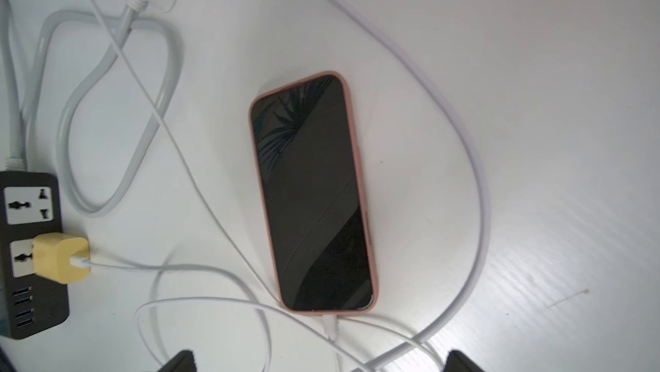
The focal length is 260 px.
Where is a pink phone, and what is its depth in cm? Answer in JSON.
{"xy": [302, 122], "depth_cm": 18.0}
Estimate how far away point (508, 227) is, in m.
0.151
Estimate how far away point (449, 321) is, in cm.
16.6
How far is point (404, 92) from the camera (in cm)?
16.2
